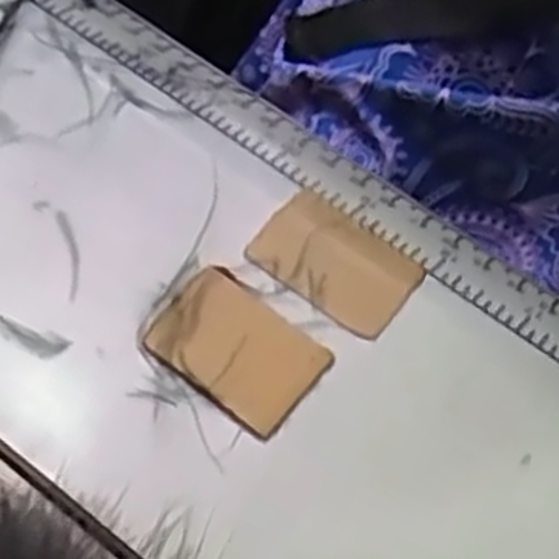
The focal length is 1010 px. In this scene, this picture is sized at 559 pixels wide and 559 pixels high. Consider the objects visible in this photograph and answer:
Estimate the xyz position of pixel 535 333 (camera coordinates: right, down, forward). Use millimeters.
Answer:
(61, 13, 236)

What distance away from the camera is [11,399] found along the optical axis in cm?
24.0

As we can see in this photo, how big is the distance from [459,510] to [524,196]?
0.883ft

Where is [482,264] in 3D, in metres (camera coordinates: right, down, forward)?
(0.051, -0.004, 0.253)

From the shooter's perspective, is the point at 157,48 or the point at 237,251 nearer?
the point at 237,251

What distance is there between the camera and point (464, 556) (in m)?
0.213

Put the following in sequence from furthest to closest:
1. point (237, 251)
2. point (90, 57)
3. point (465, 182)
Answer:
point (465, 182) > point (90, 57) > point (237, 251)

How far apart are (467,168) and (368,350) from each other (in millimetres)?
253

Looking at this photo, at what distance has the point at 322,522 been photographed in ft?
0.724

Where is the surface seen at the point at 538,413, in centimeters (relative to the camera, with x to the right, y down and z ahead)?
(5.9, 3.0, 22.3)

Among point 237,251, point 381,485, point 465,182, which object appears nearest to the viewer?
point 381,485

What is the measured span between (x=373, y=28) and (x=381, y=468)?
1.055ft

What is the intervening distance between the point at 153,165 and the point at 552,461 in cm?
12.3

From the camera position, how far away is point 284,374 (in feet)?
0.764

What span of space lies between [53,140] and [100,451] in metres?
0.084

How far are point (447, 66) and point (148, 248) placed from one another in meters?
0.273

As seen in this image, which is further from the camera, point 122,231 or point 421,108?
point 421,108

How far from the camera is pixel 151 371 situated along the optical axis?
238 millimetres

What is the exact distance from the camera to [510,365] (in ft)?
0.754

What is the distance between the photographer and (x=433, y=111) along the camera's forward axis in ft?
1.554

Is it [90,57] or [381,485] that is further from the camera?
[90,57]

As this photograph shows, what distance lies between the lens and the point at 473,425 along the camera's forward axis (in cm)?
22.5

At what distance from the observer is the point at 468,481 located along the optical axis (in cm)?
22.0
